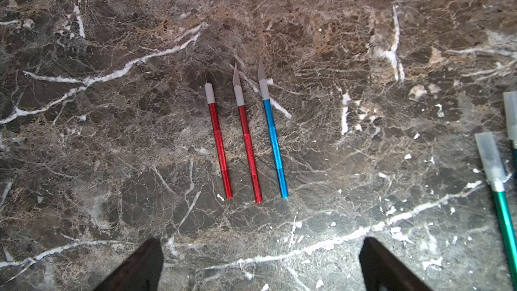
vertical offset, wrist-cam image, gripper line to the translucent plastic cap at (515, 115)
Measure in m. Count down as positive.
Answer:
-0.004
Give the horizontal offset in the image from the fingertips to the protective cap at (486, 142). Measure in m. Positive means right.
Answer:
0.205
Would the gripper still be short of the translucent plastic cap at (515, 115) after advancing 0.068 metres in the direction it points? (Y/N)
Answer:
Y
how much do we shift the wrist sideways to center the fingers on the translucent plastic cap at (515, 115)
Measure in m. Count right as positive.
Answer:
0.227
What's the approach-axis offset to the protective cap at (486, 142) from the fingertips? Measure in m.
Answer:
0.110
